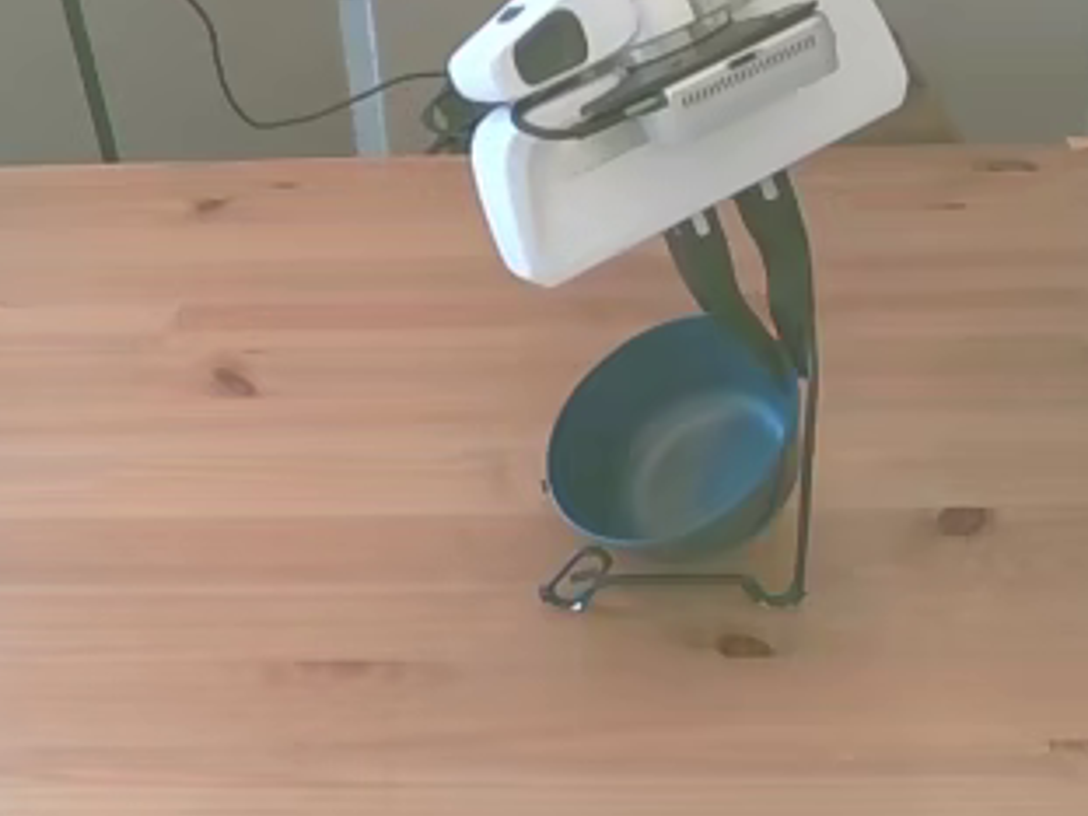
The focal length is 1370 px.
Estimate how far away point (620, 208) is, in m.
0.58
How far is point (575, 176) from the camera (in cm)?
57.2
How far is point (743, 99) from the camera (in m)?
0.59
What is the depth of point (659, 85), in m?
0.58
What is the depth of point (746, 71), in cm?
59.4
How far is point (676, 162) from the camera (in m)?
0.59
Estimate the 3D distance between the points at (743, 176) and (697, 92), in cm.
4.3
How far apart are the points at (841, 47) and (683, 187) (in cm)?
9.6
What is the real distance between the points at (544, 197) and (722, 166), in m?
0.08
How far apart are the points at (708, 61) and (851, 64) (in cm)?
6.9
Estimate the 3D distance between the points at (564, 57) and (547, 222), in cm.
6.9
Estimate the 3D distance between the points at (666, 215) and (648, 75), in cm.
6.2
